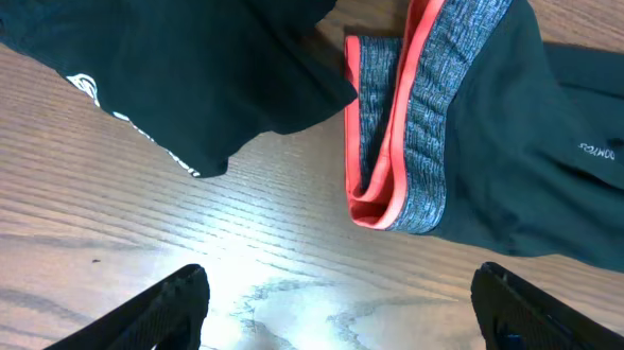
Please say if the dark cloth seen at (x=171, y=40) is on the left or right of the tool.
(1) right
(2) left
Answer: 2
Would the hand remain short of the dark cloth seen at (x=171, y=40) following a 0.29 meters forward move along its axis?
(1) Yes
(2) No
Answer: 2
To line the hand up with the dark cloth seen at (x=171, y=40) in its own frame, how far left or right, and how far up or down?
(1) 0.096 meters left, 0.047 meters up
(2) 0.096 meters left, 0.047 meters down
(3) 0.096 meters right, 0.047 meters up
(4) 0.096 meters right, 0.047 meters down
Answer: 1
